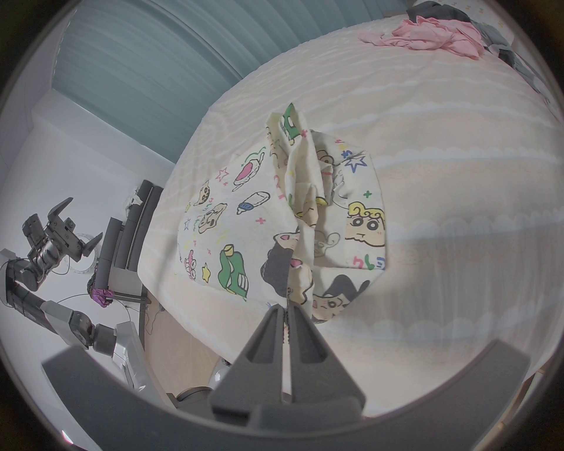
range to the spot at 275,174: 13.4 cm
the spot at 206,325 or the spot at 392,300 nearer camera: the spot at 392,300
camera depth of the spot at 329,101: 20.7 cm
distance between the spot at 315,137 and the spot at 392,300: 17.3 cm
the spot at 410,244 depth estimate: 9.7 cm
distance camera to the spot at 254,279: 9.9 cm
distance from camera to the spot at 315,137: 15.5 cm
